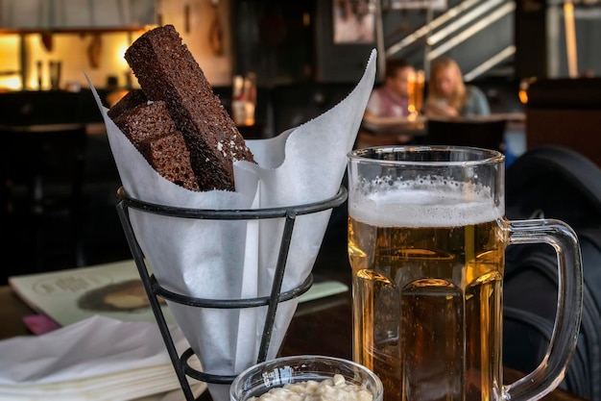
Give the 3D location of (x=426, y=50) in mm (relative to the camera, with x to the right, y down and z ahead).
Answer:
(1626, -1928, 9109)

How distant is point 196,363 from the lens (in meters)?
0.69

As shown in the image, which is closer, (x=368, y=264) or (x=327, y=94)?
(x=368, y=264)

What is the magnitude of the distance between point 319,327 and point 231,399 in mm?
376

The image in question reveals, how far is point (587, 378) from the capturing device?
977 millimetres

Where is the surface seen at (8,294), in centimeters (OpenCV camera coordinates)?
(-43, 14, 103)

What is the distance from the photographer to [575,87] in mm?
2057

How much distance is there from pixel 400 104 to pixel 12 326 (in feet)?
16.3

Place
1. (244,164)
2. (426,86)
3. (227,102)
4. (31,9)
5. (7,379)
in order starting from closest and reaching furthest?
(244,164) < (7,379) < (227,102) < (426,86) < (31,9)

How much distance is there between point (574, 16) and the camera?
8359 millimetres

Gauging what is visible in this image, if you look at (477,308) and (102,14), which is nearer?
(477,308)

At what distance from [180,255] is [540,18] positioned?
853 centimetres

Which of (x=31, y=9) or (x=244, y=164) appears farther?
(x=31, y=9)

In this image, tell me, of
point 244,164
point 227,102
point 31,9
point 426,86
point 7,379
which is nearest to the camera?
point 244,164

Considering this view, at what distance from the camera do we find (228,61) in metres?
8.87

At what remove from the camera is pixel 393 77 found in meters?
5.59

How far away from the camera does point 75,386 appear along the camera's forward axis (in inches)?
25.5

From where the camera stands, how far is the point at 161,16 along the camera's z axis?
331 inches

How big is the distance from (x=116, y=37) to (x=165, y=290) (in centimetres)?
804

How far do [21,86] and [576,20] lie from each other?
6395 mm

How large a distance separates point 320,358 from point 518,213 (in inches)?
31.1

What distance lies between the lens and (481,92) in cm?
561

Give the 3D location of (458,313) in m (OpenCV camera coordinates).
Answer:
(0.13, 0.09, 0.57)
